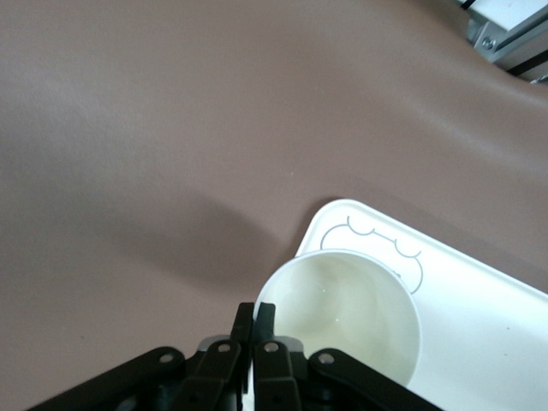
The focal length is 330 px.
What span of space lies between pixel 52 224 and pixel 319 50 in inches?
11.02

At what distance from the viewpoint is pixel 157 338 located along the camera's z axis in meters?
0.286

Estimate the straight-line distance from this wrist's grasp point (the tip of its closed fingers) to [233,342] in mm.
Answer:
44

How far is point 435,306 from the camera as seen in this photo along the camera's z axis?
12.07 inches

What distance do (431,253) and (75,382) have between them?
1.093ft

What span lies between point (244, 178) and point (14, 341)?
0.773 feet

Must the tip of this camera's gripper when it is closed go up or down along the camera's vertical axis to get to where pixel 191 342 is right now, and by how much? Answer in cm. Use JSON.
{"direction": "down", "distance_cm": 5.5}

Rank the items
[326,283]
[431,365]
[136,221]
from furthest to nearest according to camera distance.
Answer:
[431,365] > [136,221] > [326,283]

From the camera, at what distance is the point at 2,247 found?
0.275 meters

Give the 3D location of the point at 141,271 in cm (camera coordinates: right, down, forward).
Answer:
(-11.6, 5.4, 28.5)

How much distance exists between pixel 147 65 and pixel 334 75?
166 mm

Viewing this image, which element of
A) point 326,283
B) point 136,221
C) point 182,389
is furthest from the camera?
point 136,221

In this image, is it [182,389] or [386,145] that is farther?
[386,145]

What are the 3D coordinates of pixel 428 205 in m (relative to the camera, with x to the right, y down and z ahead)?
(0.142, -0.004, 0.310)

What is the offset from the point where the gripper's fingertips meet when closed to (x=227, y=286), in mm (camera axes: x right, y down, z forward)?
(-33, 6, 128)

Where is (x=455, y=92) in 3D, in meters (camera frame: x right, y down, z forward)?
(0.170, -0.111, 0.313)

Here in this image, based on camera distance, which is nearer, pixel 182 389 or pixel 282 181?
pixel 182 389

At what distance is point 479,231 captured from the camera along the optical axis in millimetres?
314

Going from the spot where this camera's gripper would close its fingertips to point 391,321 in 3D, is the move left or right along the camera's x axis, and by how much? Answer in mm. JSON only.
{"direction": "right", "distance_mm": 70}

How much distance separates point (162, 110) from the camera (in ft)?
0.946

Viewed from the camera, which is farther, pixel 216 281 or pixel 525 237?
pixel 525 237

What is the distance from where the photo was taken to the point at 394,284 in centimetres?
16.6

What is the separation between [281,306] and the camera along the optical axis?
0.217 metres

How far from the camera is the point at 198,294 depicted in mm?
290

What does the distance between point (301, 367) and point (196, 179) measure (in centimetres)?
21.0

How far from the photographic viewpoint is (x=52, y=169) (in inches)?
10.99

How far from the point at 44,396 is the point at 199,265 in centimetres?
16.7
